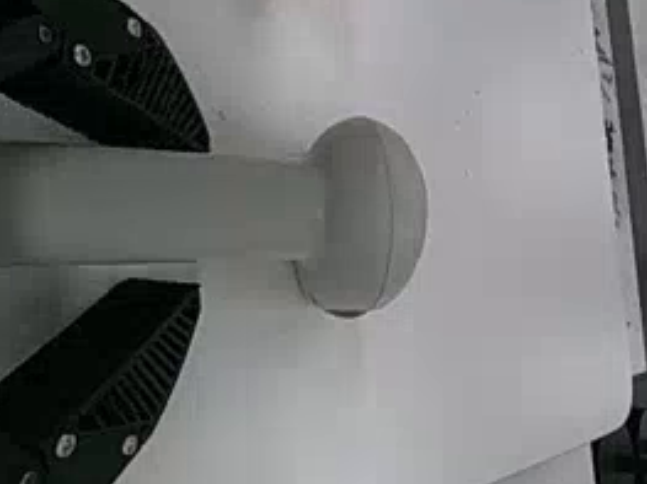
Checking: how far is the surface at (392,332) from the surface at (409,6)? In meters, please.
Just about 0.185 meters.

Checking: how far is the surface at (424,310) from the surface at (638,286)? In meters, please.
Just about 2.544 meters.

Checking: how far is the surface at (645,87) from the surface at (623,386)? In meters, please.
Just about 3.020 meters.

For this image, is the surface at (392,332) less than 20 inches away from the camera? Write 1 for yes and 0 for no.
1

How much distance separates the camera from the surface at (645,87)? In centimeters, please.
The camera is 280.1 centimeters from the surface at (645,87).

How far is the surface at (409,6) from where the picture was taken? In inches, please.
Approximately 11.8 inches.

